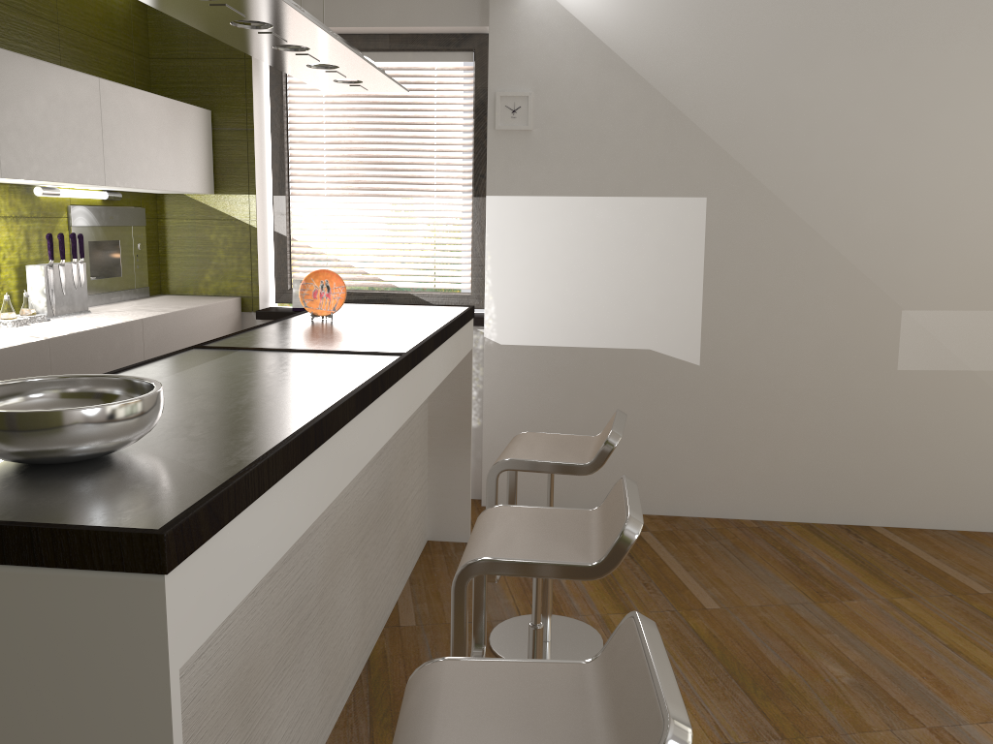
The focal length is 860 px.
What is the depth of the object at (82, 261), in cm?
371.4
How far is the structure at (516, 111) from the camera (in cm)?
425.5
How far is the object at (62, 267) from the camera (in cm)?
357.9
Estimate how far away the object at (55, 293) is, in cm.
363.0
